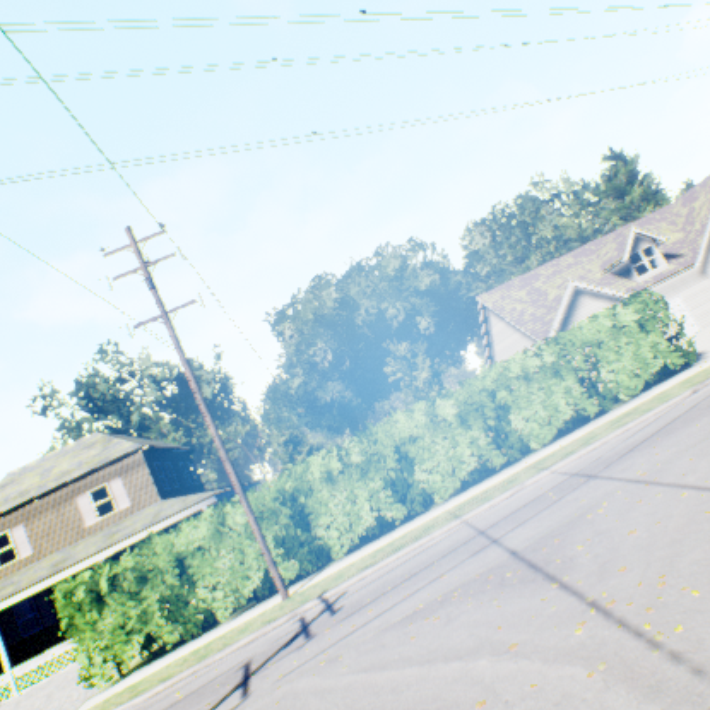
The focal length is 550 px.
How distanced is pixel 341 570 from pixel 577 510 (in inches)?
298

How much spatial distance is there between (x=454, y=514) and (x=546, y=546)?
5.97m

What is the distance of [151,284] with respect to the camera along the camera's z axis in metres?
16.8

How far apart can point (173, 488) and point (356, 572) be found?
68.6 feet

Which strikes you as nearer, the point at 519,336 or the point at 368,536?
the point at 368,536

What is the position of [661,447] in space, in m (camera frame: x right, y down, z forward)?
(6.50, 1.93, 11.42)

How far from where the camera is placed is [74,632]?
54.8 feet

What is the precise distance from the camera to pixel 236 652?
13.2m

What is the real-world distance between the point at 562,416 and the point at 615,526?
33.1 ft

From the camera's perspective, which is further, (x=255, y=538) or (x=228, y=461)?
(x=255, y=538)

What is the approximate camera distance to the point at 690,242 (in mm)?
31091

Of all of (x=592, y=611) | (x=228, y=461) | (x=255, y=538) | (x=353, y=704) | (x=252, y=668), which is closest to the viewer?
(x=592, y=611)

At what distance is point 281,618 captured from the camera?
1369 centimetres

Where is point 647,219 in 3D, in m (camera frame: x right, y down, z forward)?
(19.90, -9.22, 35.66)

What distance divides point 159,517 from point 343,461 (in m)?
13.0

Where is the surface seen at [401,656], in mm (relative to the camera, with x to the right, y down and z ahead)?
(679, 4239, 8038)

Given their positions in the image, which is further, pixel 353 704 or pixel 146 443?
pixel 146 443

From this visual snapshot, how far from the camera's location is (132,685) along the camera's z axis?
15.0 metres

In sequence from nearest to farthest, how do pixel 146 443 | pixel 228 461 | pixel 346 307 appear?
pixel 228 461
pixel 146 443
pixel 346 307

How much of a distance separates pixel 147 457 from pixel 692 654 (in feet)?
96.2

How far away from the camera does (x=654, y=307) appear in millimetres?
19000

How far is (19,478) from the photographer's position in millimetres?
31131

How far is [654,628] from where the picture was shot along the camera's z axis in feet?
17.9
